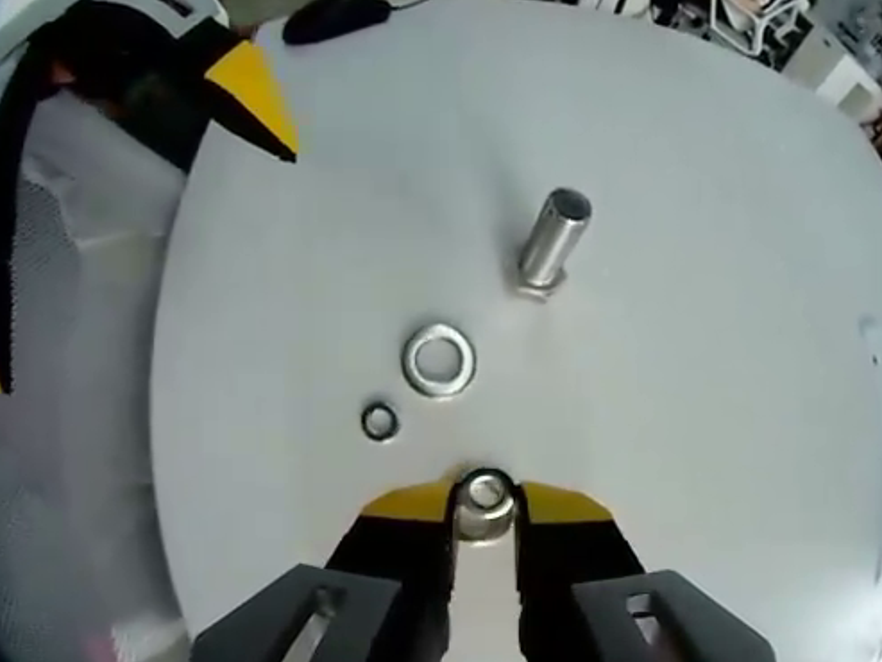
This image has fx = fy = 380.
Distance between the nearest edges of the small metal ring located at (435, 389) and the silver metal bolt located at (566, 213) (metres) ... 0.036
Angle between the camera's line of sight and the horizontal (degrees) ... 72
